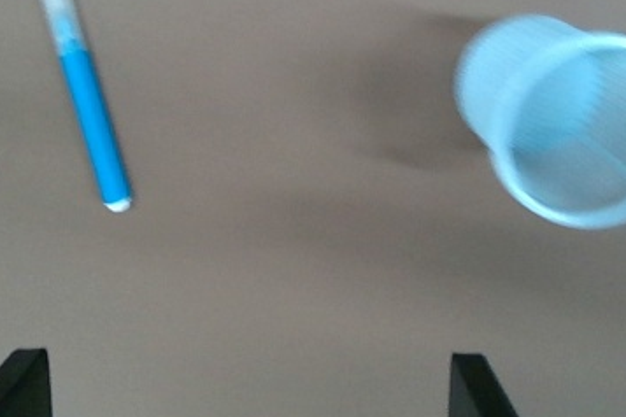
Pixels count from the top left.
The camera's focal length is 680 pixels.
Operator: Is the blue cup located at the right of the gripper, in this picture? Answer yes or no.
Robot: Yes
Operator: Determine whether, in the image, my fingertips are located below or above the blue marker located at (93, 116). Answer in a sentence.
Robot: In the image, the fingertips are below the blue marker located at (93, 116).
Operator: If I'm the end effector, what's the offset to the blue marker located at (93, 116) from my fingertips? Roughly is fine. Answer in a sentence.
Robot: The hand-frame displacement from the fingertips to the blue marker located at (93, 116) is 11 cm left, 4 cm up and 24 cm forward.
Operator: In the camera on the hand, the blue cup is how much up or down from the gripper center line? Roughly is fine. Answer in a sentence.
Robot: Relative to where the jaws point in the wrist view, the blue cup is 3 cm up.
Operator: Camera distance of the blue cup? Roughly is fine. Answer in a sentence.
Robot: In this image, the depth of the blue cup is roughly 40 cm.
